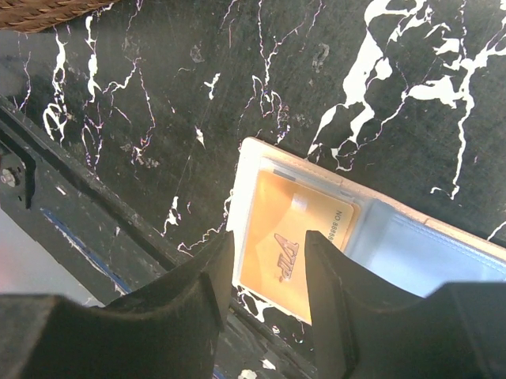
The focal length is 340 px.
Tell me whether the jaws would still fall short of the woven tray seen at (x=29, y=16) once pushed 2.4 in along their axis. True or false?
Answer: True.
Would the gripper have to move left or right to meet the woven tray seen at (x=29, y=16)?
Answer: Left.
